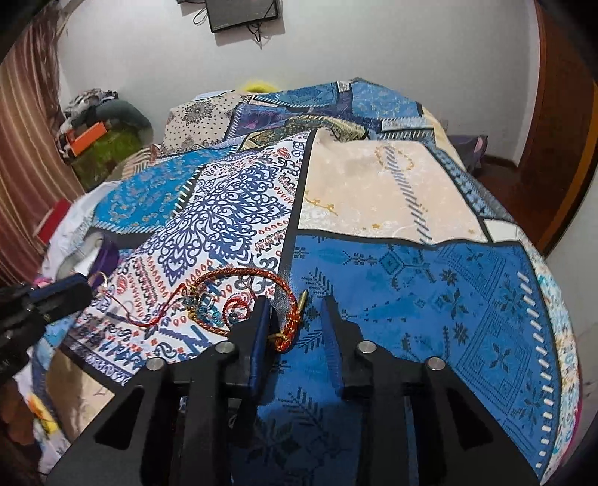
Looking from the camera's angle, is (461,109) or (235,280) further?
(461,109)

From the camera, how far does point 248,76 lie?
1116mm

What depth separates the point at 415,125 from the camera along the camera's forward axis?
0.423 metres

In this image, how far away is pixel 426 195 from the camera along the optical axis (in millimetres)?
196

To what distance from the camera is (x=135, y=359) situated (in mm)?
98

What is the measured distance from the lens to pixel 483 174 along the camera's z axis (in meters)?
1.128

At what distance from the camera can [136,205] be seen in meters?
0.298

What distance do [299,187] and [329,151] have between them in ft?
0.253

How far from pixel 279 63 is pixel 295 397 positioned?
150.2 cm

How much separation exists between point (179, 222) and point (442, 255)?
204 mm

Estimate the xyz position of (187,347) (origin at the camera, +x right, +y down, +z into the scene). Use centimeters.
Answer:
(-5.5, 5.3, 10.6)

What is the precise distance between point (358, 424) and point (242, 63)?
1.565 m

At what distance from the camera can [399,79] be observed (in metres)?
1.014

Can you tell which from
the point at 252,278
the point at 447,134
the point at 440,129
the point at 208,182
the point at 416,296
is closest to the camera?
the point at 416,296

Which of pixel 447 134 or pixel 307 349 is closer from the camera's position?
pixel 307 349

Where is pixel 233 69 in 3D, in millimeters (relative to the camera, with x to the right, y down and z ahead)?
(-355, -1091, 1076)

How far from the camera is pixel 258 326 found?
9.0cm

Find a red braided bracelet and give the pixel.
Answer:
[239,299]
